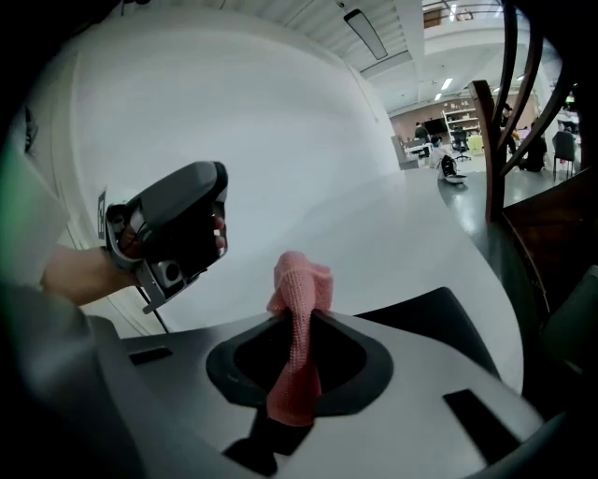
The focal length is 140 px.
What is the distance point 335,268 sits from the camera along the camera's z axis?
0.280 metres

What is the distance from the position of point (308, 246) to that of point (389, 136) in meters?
3.392

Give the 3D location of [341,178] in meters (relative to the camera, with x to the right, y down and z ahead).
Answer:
(0.275, -0.423, 0.902)

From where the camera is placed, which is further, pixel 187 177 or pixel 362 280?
pixel 362 280

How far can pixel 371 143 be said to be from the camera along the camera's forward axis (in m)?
1.391

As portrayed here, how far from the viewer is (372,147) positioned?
1.403 meters

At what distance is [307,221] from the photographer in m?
0.598

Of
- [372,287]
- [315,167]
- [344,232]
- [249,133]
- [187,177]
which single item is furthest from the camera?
[315,167]

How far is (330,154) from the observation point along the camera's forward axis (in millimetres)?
824

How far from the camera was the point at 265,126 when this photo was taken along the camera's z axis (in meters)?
0.520

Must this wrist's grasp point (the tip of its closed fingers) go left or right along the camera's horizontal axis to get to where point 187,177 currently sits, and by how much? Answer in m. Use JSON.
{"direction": "left", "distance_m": 0.080}

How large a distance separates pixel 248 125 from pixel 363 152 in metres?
1.169

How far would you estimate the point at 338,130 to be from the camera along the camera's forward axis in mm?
916

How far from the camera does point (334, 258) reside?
1.005 feet

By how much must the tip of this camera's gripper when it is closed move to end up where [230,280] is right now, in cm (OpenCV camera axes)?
(-22.7, 7.9, 32.4)

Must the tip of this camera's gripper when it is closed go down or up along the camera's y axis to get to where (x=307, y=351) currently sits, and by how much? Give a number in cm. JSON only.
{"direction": "down", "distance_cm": 2.8}

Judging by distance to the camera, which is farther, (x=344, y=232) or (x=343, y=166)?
(x=343, y=166)

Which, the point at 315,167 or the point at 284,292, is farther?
the point at 315,167

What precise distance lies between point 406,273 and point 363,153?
1.431 meters

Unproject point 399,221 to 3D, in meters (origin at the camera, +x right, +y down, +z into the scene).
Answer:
(0.246, -0.047, 0.312)

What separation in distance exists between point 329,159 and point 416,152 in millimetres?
6371

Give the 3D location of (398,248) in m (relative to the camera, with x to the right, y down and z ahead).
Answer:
(0.188, 0.016, 0.242)

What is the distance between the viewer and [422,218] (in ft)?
0.907

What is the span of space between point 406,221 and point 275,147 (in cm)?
58.2

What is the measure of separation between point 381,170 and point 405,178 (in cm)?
127.7

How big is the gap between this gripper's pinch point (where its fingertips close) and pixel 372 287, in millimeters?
153

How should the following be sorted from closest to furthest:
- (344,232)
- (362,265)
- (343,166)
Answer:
1. (362,265)
2. (344,232)
3. (343,166)
